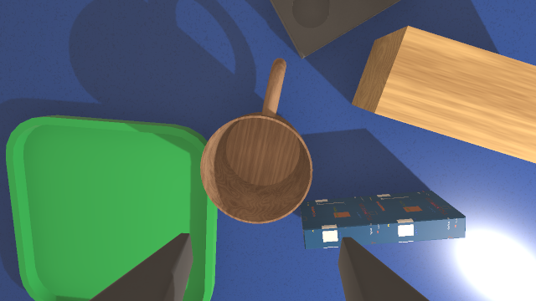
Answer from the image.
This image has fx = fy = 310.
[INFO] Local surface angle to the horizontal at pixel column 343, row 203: 90°
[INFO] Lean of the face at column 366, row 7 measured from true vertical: 90°
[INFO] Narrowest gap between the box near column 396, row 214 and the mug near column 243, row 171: 0.02 meters
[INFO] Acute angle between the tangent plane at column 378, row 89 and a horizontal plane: 90°
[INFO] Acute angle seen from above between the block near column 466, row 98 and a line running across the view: 17°
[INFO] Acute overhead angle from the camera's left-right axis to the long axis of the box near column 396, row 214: 6°
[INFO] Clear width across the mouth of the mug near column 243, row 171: 0.07 meters
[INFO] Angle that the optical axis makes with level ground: 77°
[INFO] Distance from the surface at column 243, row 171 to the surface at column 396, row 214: 0.13 meters
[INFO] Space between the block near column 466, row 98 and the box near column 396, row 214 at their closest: 0.05 meters
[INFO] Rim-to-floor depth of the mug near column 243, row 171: 0.07 meters
